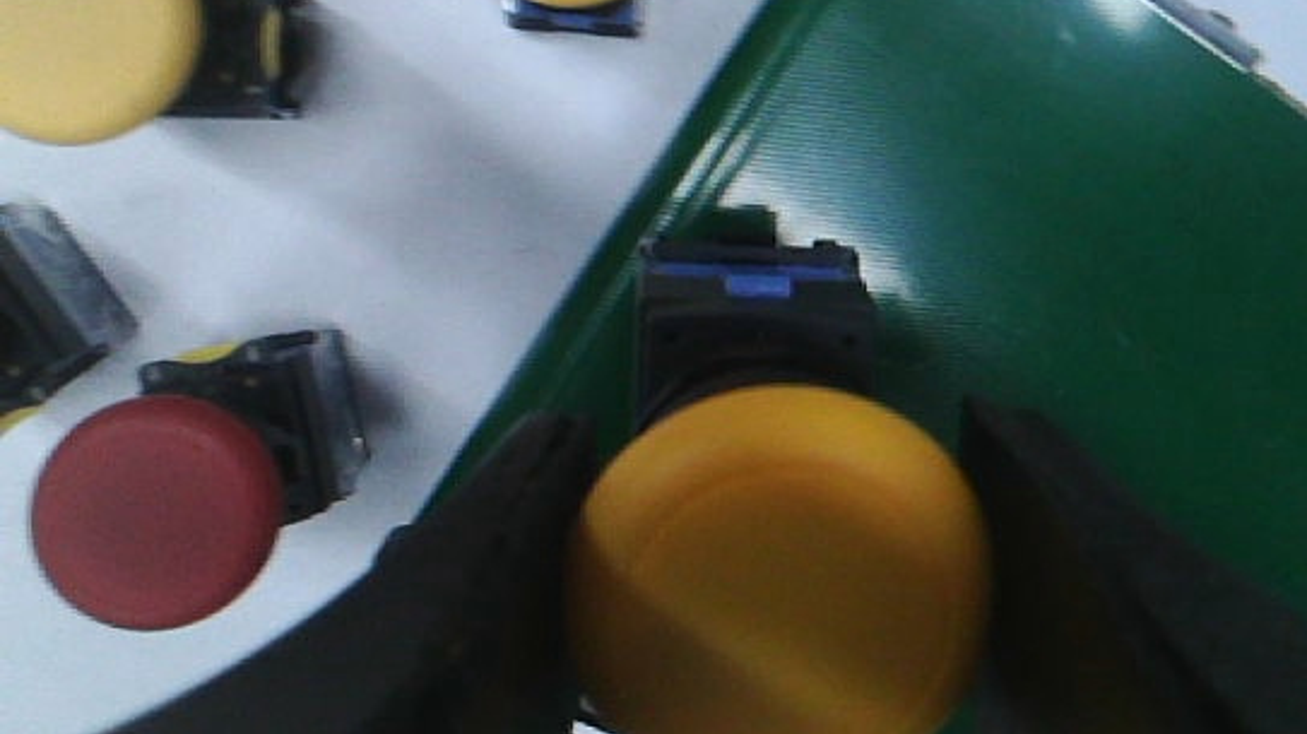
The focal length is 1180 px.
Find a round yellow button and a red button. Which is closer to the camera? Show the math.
Round yellow button: at (778, 561), depth ≈ 10.1 cm
Red button: at (157, 504), depth ≈ 19.0 cm
Comparison: 10.1 < 19.0
Closer: round yellow button
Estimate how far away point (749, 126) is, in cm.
20.4
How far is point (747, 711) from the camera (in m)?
0.10
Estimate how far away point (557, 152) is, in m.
0.27
